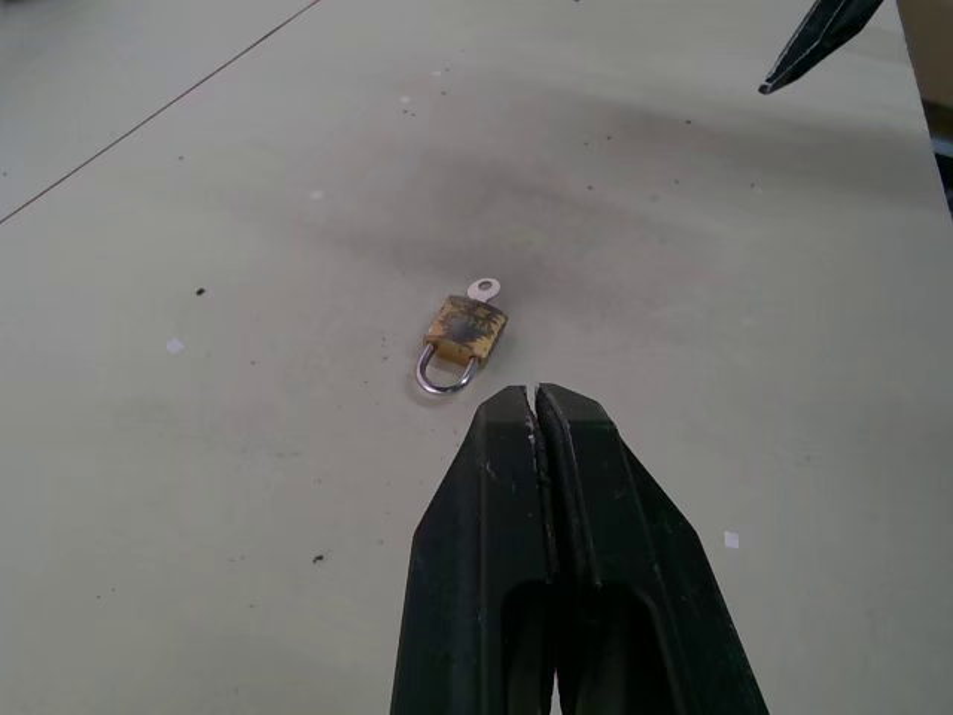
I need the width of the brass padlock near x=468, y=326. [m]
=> Roughly 0.023 m.
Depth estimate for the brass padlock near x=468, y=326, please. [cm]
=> Roughly 20.1 cm.
